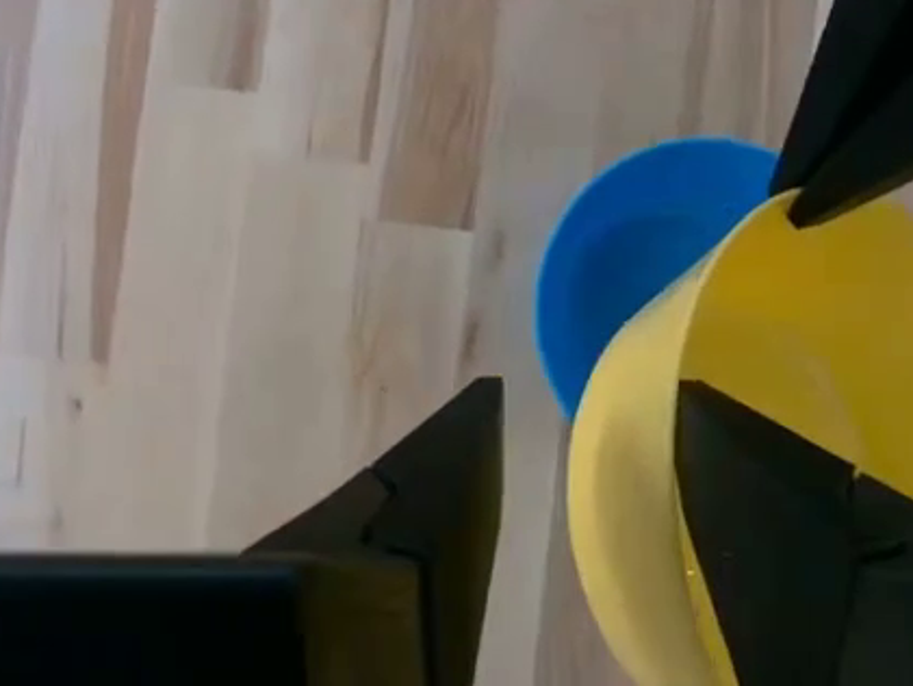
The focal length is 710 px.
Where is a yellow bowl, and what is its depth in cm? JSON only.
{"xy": [853, 285], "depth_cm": 16.7}
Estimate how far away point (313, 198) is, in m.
0.28
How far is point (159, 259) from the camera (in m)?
0.27
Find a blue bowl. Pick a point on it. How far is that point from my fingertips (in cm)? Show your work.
Where the fingertips would meet: at (593, 426), depth ≈ 11.0 cm
Blue bowl: at (660, 207), depth ≈ 27.9 cm
Forward = object depth − fingertip depth = 27.9 − 11.0 = 16.9 cm
Right of the fingertips ≈ 4.2 cm
Down from the fingertips ≈ -5.7 cm
Total distance = √(forward² + right² + down²) = √(16.9² + 4.2² + (-5.7)²) = 18.3 cm
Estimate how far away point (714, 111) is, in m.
0.29
